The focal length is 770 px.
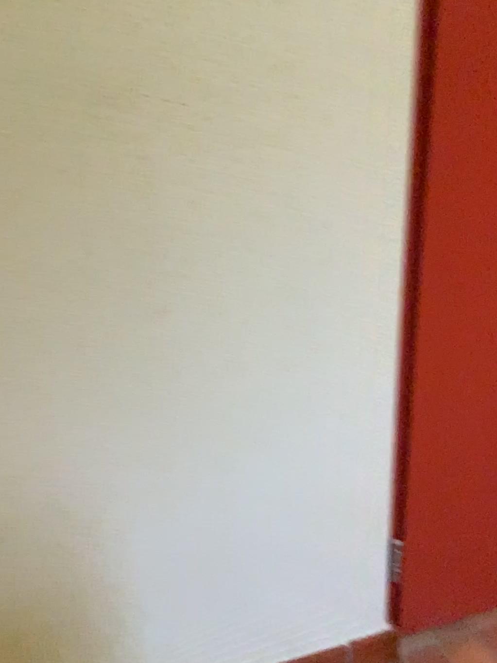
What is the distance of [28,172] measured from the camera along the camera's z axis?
1188 millimetres

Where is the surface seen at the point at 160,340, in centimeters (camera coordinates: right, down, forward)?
(-16, 2, 136)

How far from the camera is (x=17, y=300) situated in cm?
126

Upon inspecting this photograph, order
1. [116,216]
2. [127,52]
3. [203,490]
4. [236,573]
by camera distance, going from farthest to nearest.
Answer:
[236,573], [203,490], [116,216], [127,52]

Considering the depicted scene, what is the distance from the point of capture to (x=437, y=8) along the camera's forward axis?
4.36 feet

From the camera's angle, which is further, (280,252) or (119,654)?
(119,654)

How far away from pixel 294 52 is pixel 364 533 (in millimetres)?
1009

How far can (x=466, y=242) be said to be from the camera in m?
1.52

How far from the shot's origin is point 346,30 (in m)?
1.25

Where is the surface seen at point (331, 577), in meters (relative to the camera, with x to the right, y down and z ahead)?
(0.18, 0.54, 1.71)

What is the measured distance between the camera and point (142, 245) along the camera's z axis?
1.29 metres

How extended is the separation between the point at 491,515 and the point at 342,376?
2.00 feet

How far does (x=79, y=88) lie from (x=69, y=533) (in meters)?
0.81

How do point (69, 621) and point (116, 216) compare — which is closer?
point (116, 216)

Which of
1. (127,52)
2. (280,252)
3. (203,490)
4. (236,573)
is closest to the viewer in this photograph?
(127,52)

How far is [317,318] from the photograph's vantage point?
4.75 feet

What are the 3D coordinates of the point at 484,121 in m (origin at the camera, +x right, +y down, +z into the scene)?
(0.43, -0.38, 1.43)

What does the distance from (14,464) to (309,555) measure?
2.20 ft

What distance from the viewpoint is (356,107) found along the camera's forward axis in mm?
1310

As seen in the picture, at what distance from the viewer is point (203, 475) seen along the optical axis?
1498 millimetres

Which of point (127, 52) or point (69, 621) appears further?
point (69, 621)

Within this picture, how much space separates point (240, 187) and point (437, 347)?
0.57 m

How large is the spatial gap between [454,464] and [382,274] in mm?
537
